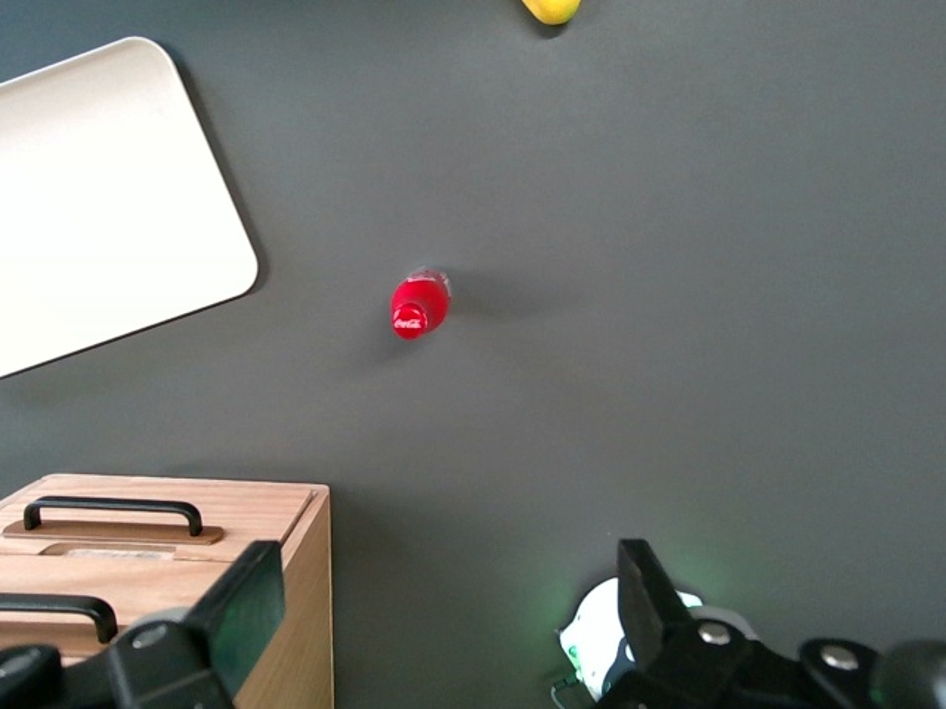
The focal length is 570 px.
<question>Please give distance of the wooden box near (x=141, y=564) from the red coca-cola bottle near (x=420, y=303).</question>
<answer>~0.348 meters</answer>
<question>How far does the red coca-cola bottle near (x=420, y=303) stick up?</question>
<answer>~0.140 meters</answer>
